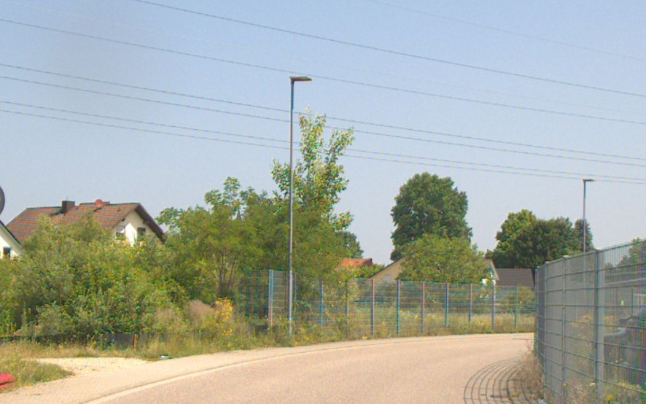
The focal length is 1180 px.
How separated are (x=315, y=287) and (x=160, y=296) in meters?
5.75

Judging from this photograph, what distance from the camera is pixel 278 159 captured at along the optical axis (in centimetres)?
3914

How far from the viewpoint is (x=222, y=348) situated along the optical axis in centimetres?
2946

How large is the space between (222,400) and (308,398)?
139 centimetres

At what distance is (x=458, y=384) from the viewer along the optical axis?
21333 millimetres

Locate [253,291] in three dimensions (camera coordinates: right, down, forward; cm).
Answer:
(-209, 256, 3537)

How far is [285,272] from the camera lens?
116 feet

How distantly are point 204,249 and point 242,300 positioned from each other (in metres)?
2.03

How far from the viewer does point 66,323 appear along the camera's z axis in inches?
1081

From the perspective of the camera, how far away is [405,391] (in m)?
19.1

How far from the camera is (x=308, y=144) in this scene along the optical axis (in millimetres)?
39474

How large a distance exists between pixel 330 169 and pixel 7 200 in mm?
23332

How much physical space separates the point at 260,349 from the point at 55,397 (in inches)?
592

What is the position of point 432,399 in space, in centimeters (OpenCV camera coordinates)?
(167, 286, 1782)

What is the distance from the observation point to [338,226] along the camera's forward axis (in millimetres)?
39732

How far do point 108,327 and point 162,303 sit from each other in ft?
5.25

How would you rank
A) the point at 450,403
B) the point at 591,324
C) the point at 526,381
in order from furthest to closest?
the point at 526,381 → the point at 450,403 → the point at 591,324

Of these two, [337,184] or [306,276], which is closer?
[306,276]

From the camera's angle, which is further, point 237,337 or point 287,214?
point 287,214

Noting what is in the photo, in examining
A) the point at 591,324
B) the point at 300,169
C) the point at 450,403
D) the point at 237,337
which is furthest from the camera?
the point at 300,169

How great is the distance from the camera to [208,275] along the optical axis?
36.4m

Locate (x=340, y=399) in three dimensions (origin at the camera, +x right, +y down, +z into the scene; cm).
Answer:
(25, 279, 1737)

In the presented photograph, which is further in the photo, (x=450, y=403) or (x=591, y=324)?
(x=450, y=403)
